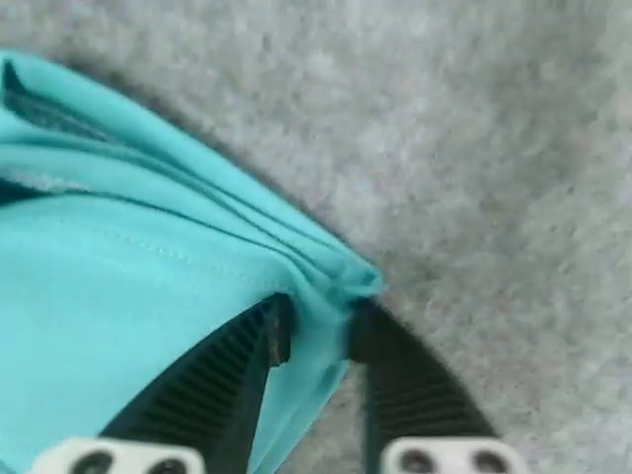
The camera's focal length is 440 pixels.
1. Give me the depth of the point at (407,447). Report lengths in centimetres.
7.6 centimetres.
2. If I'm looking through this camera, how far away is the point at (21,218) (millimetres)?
101 millimetres from the camera.
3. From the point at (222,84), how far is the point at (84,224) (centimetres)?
I'd say 4.6 centimetres.
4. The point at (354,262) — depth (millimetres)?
I'd estimate 119 millimetres.
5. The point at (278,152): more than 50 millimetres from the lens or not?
Yes.
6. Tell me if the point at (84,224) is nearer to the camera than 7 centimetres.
No.
